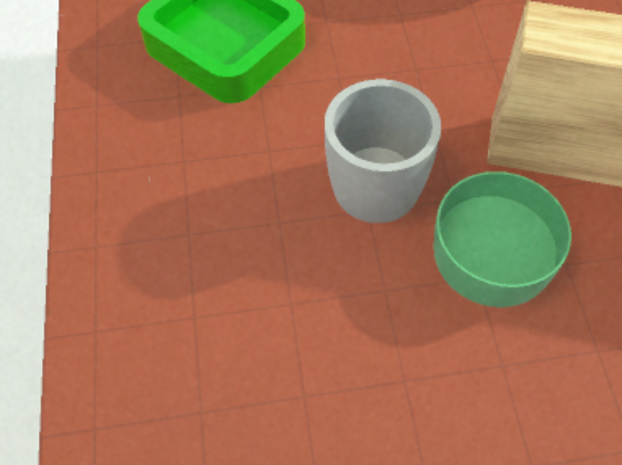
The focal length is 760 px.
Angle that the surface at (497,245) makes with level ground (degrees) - 0 degrees
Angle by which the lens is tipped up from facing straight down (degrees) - 30 degrees
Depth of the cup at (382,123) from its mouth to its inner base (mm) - 44 mm
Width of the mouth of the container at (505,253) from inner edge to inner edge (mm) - 59 mm
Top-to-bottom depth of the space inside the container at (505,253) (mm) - 18 mm
